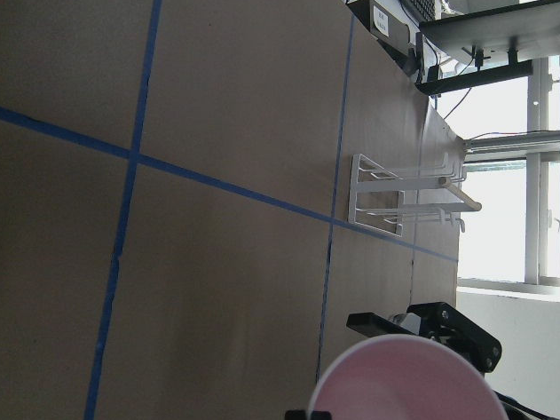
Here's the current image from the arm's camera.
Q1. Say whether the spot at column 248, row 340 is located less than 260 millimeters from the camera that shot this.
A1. No.

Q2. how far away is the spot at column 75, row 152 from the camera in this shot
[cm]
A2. 37.1

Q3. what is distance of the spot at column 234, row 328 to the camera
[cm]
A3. 52.8

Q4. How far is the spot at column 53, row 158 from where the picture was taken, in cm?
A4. 35.6

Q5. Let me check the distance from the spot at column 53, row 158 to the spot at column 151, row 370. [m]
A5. 0.233

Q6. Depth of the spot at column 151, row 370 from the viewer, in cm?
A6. 43.0

